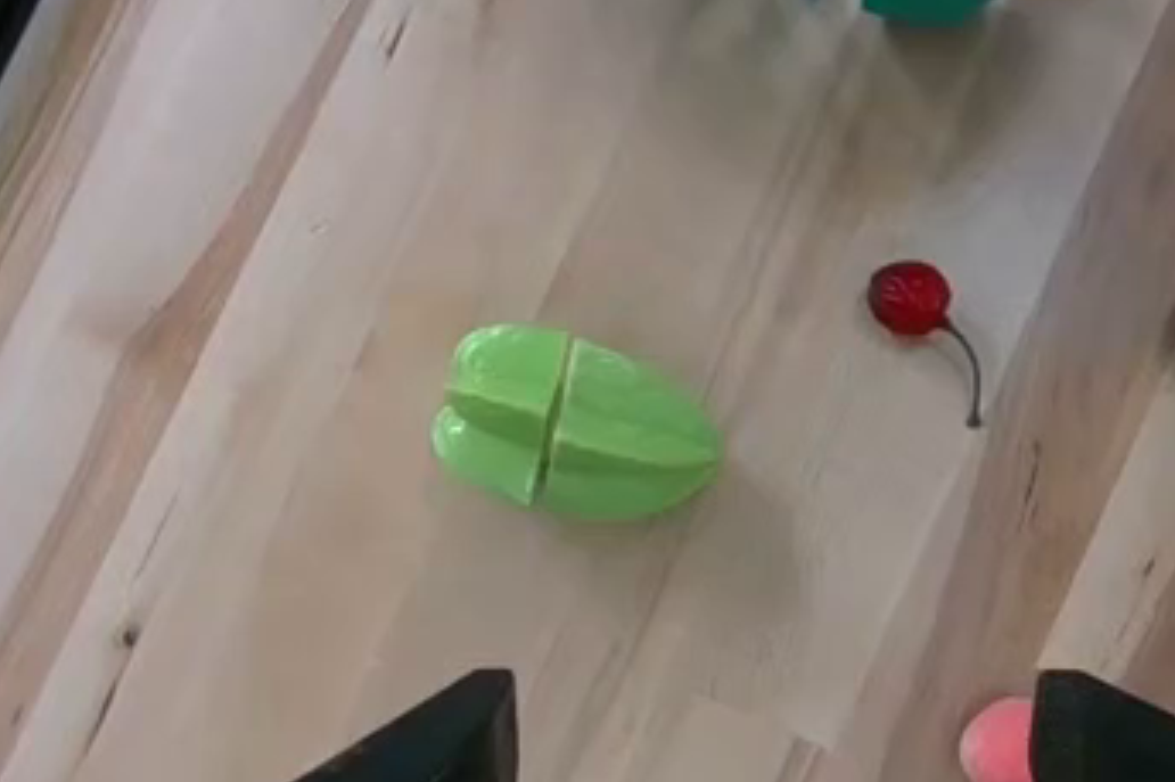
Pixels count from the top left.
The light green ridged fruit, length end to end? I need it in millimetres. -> 76 millimetres.
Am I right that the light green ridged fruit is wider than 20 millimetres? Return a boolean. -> True
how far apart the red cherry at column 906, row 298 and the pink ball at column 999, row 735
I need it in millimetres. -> 126 millimetres.
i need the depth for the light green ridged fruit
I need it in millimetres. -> 290 millimetres.
